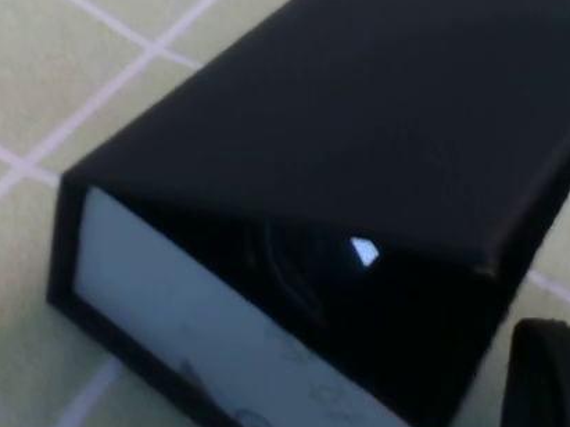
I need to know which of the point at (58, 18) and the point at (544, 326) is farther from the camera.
It's the point at (58, 18).
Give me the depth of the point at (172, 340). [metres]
0.134 m or so.
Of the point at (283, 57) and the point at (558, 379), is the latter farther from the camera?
no
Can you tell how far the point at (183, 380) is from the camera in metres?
It's roughly 0.139 m from the lens.
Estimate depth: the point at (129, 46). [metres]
Looks like 0.192 m.
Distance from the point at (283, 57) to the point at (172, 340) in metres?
My estimate is 0.049 m.
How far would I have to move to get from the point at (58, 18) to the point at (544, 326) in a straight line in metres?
Best guess: 0.132 m.
